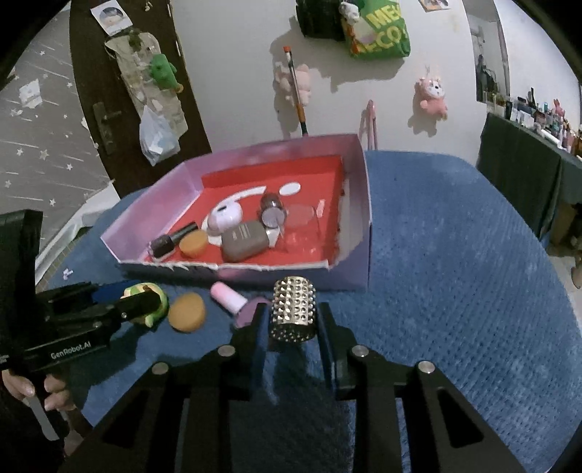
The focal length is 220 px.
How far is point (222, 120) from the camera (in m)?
1.222
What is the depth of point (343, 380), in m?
0.065
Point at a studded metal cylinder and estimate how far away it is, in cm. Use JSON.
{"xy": [294, 298], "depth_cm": 11.5}
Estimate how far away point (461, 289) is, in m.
0.148
